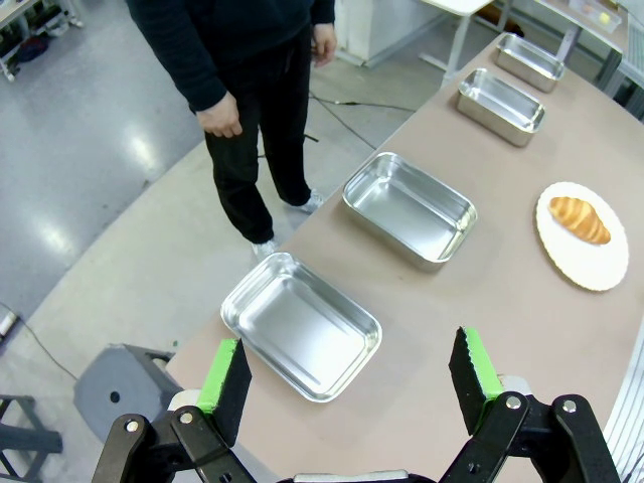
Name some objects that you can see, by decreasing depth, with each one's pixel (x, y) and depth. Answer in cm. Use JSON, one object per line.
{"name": "gray plastic stool", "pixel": [122, 379], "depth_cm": 86.5}
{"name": "rectangular metal tray", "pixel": [530, 63], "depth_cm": 78.4}
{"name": "rectangular metal tray", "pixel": [511, 113], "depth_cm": 68.9}
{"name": "rectangular metal tray", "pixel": [420, 215], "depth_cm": 57.2}
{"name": "croissant", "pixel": [576, 215], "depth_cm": 53.0}
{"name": "white plate", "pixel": [593, 268], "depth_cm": 51.4}
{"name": "rectangular metal tray", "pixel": [314, 336], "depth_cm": 48.8}

